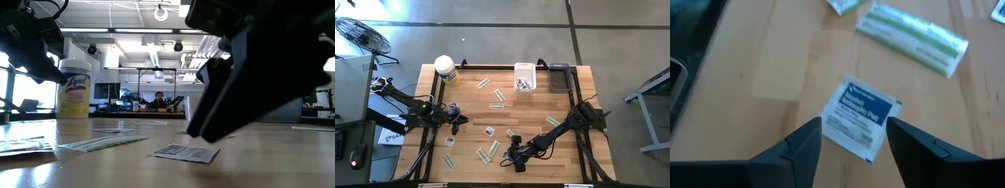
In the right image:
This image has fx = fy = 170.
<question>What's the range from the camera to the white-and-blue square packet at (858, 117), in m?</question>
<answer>It's about 0.122 meters away.</answer>
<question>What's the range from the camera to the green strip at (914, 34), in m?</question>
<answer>It's about 0.142 meters away.</answer>
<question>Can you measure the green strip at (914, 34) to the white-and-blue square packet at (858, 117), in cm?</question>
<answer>roughly 8.6 centimeters</answer>
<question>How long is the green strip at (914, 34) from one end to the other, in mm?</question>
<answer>I make the green strip at (914, 34) about 88 millimeters.</answer>
